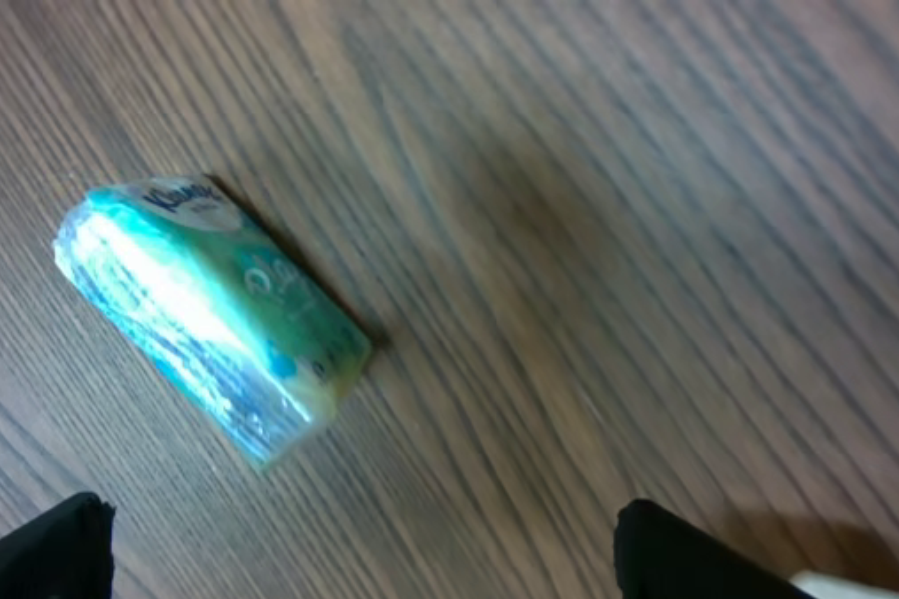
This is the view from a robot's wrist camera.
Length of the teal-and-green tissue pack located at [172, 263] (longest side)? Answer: 0.078 metres
